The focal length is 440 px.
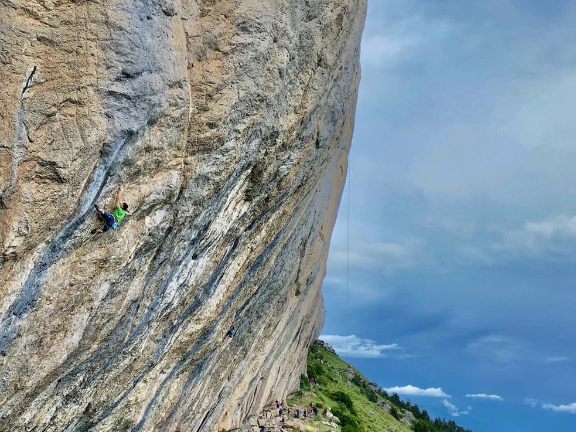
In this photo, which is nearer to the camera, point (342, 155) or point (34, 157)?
point (34, 157)

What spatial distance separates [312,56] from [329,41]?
1401mm

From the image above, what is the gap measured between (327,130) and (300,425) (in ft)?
73.3

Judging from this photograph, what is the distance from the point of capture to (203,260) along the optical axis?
16153mm

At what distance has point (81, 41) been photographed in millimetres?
10992

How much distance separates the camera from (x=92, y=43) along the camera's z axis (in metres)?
11.0

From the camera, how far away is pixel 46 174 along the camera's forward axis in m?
10.6

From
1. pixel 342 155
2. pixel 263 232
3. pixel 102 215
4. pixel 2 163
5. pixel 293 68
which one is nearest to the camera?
pixel 2 163

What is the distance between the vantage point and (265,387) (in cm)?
3096

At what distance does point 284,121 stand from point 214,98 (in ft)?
10.5

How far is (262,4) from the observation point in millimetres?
14393

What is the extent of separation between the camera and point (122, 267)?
12.8m

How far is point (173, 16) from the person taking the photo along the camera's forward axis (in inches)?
500

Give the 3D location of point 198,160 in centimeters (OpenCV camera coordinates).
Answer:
(-287, -176, 1403)

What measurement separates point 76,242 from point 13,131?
3201 mm

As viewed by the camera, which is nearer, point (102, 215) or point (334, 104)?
point (102, 215)

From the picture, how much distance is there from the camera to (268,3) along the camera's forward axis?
573 inches

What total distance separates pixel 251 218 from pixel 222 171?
345 cm

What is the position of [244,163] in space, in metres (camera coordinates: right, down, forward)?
(-1.52, -1.82, 15.33)

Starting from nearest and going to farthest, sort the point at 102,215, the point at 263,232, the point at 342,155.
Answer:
the point at 102,215 < the point at 263,232 < the point at 342,155

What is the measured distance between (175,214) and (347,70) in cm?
1216

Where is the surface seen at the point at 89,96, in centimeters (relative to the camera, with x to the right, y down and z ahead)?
(-500, -302, 1106)
